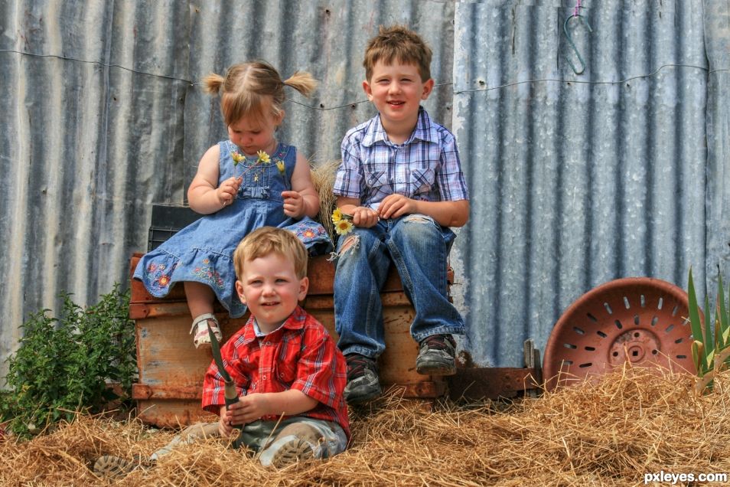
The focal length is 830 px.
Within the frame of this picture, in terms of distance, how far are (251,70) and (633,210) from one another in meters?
2.31

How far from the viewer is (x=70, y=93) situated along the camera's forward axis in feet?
15.3

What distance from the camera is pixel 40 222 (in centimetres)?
461

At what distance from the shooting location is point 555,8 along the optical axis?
472 cm

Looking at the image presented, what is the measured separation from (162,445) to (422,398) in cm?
107

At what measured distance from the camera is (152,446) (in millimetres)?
3117

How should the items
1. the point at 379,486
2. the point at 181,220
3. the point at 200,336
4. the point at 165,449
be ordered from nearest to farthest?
the point at 379,486, the point at 165,449, the point at 200,336, the point at 181,220

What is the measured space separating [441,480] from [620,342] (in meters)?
1.78

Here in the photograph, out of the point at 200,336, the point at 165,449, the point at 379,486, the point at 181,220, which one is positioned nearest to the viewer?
the point at 379,486

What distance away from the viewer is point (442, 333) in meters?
3.35

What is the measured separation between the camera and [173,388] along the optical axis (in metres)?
3.60

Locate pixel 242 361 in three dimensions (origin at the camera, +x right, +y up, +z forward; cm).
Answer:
(-45, -43, 304)

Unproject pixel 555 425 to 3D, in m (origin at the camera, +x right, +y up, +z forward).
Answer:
(0.67, -0.64, 2.93)

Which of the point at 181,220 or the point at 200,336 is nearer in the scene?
the point at 200,336

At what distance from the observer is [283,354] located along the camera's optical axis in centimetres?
298

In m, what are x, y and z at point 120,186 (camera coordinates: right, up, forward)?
(-1.39, 0.32, 4.71)

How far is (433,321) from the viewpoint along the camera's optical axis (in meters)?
3.38

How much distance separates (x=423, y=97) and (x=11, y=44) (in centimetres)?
236

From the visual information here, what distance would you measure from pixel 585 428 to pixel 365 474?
2.60 ft

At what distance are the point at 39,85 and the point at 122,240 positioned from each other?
973mm

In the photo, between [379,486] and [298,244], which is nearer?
[379,486]

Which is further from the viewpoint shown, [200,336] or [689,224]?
[689,224]

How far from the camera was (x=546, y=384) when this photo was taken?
12.8ft
